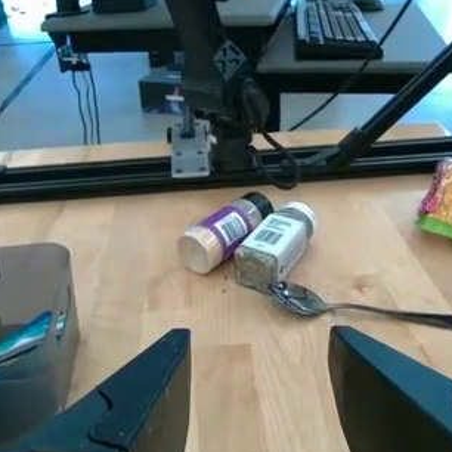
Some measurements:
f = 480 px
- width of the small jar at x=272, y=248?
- 5.1 centimeters
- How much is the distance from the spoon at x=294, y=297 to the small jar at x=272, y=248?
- 5.0 centimeters
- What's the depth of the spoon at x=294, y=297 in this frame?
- 43.5 centimeters
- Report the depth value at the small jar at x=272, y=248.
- 44.7 centimeters
